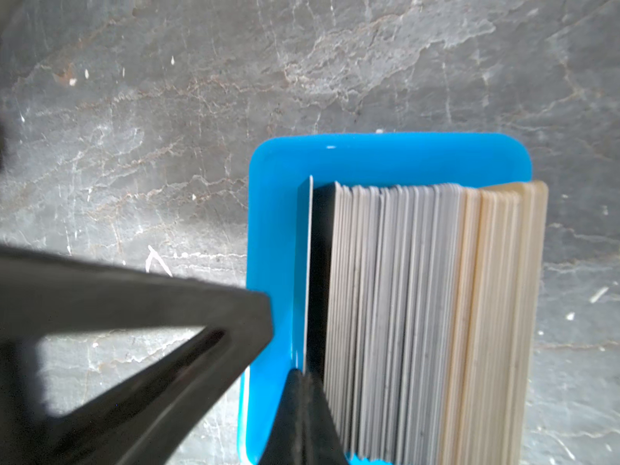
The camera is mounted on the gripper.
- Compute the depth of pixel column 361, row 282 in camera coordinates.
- roughly 3.4 inches
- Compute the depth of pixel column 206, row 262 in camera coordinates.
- roughly 6.3 inches
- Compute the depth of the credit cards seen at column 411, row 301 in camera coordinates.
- roughly 3.3 inches
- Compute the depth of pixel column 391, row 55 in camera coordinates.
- roughly 5.0 inches
